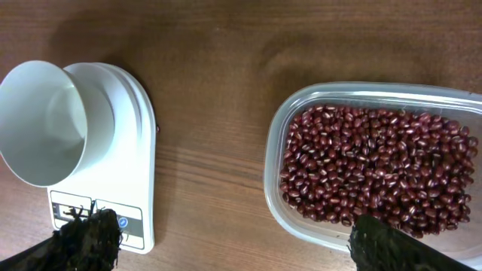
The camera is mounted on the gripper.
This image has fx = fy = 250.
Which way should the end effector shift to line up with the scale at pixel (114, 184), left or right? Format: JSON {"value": "left"}
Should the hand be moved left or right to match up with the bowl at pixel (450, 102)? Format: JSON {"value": "right"}
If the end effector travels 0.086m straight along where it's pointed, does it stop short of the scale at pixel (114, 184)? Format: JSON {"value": true}
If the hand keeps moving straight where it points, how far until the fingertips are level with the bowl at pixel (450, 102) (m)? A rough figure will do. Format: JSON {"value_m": 0.08}
